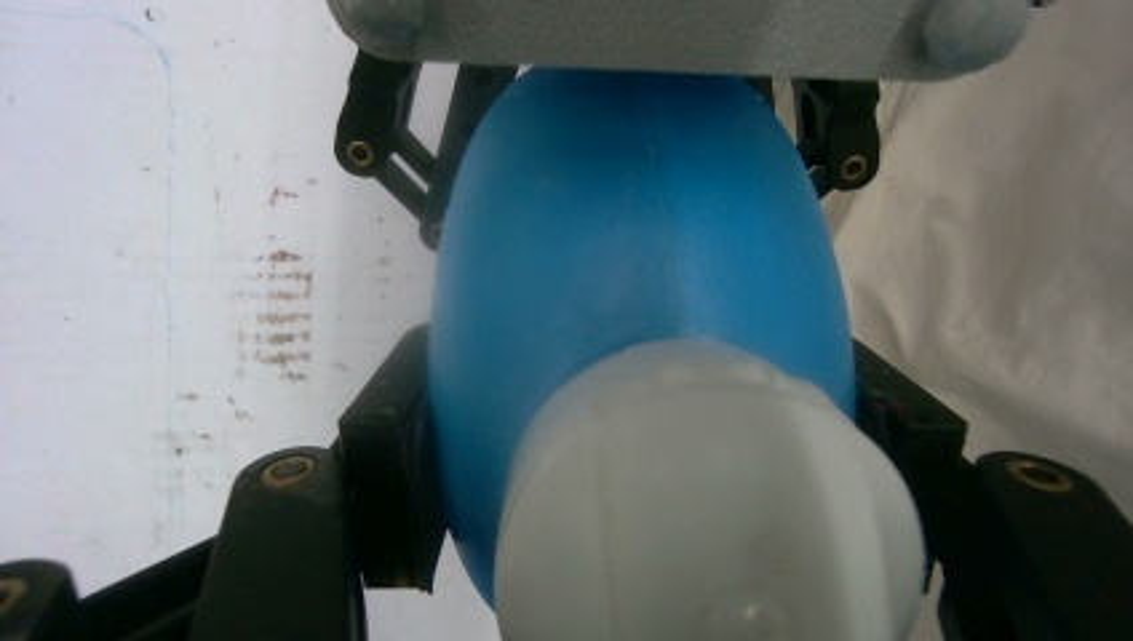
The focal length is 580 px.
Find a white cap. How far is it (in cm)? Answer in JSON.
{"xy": [709, 514], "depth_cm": 5.1}
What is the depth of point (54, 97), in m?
0.305
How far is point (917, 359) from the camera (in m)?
0.401
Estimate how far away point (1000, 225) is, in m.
0.357
